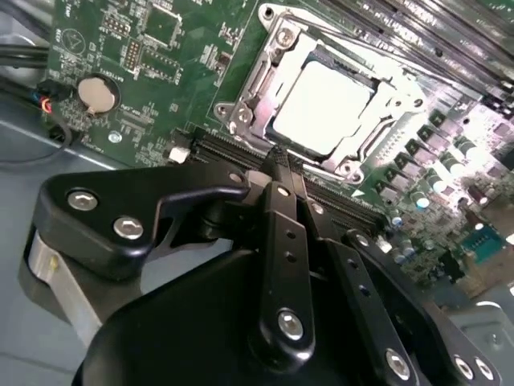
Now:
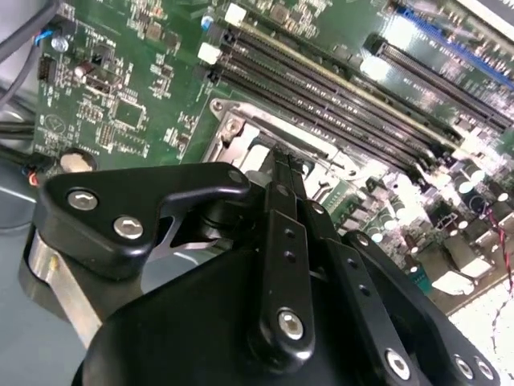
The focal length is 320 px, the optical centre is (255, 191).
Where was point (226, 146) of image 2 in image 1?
[274, 66]
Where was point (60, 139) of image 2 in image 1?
[79, 62]
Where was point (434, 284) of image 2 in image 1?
[508, 239]
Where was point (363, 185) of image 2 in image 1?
[428, 120]
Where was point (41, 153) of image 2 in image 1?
[55, 80]
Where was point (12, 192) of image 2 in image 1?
[19, 129]
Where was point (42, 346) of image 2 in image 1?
[47, 325]
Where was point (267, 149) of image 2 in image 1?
[325, 68]
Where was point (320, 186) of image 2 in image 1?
[381, 119]
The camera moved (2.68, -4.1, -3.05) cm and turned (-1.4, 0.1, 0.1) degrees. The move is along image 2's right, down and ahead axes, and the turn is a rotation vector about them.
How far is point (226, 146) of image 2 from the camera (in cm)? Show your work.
Same point in image 1: (274, 66)
Lens distortion: small
Without the rotation = (274, 66) rotated by (1.4, -0.1, -0.1) degrees = (273, 57)
Shift in y = 57 - 146 = -89 px
Pixels from centre = 57 - 191 = -134 px
Depth = (focal length × move down - pixels from centre × move ahead) / shift = (320 × (-4.1) - (-134) × (-3.05)) / (-89) = (-1312 - 408.7) / (-89) = -1720.7 / (-89) = 19.3 cm
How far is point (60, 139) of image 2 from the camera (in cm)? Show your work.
Same point in image 1: (79, 62)
Lens distortion: small
Without the rotation = (79, 62) rotated by (1.4, -0.1, -0.1) degrees = (76, 53)
Shift in y = 53 - 139 = -86 px
Pixels from centre = 53 - 191 = -138 px
Depth = (focal length × move down - pixels from centre × move ahead) / shift = (320 × (-4.1) - (-138) × (-3.05)) / (-86) = (-1312 - 420.9) / (-86) = -1732.9 / (-86) = 20.2 cm
